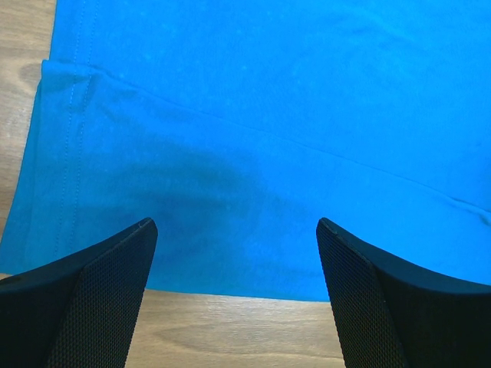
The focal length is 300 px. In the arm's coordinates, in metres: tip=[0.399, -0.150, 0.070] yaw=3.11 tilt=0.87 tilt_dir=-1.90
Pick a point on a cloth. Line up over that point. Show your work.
Cloth: at (238, 123)
Going straight down, the gripper lands at: (212, 212)
Error right in the picture ≈ 0.017 m
Error up in the picture ≈ 0.059 m
Picture right, in the arm's axes = (cos(yaw), sin(yaw)) = (cos(3.11), sin(3.11)) = (-1.000, 0.032)
Picture up, in the arm's axes = (-sin(yaw), cos(yaw)) = (-0.032, -1.000)
Move = error right * picture right + error up * picture up = 0.017 * (-1.000, 0.032) + 0.059 * (-0.032, -1.000) = (-0.019, -0.058) m
Target = tip + move = (0.399, -0.150) + (-0.019, -0.058) = (0.380, -0.208) m
Length of the move = sqrt((-0.019)^2 + (-0.058)^2) = 0.061 m
Already lined up (within 0.02 m)? 0.061 >= 0.02, so no
